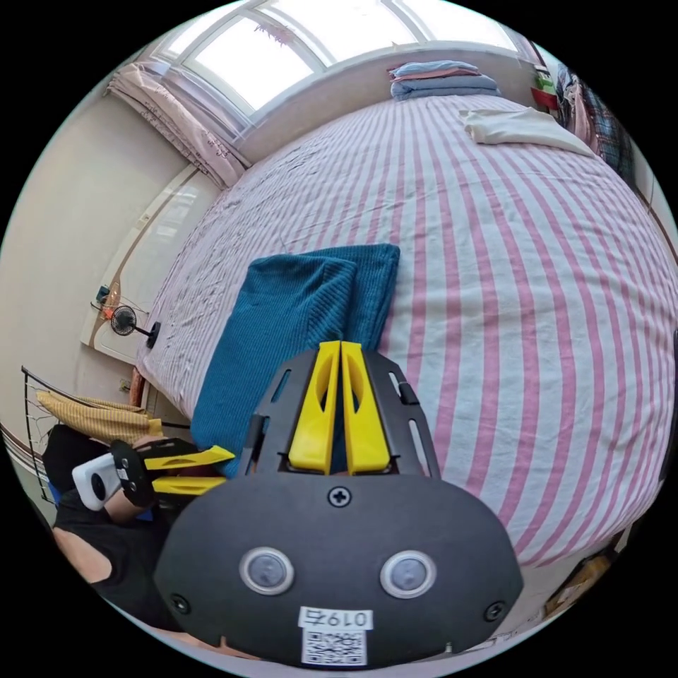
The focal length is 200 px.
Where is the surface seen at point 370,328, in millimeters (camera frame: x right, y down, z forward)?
(29, -17, 205)

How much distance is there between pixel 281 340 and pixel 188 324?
631 millimetres

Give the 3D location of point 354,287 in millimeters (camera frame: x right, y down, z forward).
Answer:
(15, -72, 238)

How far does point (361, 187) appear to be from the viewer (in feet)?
1.153

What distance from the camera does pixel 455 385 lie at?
0.528ft

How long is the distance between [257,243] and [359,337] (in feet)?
1.597

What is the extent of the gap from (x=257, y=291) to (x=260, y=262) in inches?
2.36

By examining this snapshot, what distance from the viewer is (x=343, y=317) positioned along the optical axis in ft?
0.727

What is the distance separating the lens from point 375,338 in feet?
0.675

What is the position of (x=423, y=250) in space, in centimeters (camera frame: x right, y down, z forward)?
(10.3, -12.1, 22.4)

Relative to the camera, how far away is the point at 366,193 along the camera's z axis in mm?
332

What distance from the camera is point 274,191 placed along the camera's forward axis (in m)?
0.661

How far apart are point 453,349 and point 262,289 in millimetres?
313

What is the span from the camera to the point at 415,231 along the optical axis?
0.240 metres

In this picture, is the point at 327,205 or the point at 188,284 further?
the point at 188,284

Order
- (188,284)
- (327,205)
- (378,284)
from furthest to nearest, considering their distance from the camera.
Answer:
1. (188,284)
2. (327,205)
3. (378,284)

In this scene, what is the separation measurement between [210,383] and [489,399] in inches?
15.13

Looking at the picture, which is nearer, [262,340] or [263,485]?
[263,485]

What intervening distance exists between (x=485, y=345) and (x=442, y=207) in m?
0.214

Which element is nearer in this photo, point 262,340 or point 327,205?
point 262,340

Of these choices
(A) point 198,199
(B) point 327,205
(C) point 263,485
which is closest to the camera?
(C) point 263,485

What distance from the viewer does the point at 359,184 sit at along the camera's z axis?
1.184 ft

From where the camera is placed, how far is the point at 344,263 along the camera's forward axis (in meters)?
0.236
